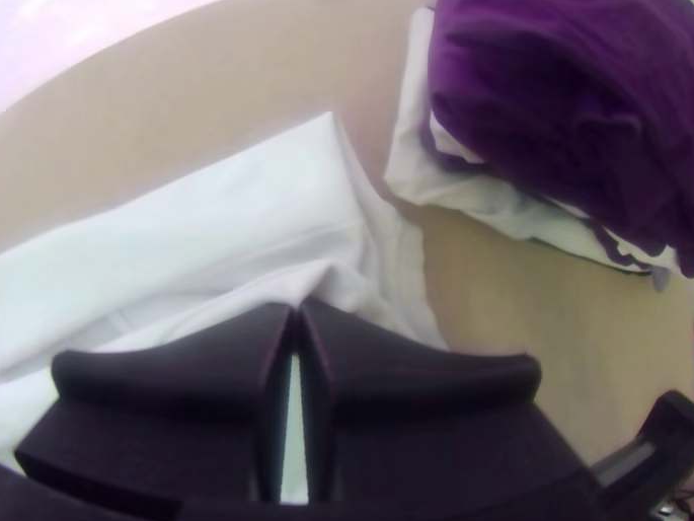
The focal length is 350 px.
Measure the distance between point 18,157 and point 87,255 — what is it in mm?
169

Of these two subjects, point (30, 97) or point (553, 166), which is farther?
point (30, 97)

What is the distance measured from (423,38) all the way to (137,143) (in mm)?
233

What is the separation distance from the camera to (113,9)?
23.5 cm

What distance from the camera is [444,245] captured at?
0.245 meters

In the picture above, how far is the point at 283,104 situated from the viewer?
0.788 ft

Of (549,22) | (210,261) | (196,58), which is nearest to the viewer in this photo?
(549,22)

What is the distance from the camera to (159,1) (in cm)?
24.2

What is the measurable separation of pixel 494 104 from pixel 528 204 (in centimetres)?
11.1

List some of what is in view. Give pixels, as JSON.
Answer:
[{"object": "t-shirt", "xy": [196, 215]}]

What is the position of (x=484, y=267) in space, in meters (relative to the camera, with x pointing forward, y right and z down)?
(0.248, 0.104, 0.007)

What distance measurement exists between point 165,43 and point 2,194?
211 mm

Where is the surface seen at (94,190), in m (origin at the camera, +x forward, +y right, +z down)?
(0.211, -0.191, -0.049)

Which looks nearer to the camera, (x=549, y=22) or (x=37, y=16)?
(x=549, y=22)

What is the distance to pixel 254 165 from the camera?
19.5 cm

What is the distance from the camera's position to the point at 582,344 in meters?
0.256

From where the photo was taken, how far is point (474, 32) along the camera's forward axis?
11.1 cm

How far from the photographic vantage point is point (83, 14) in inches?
9.07
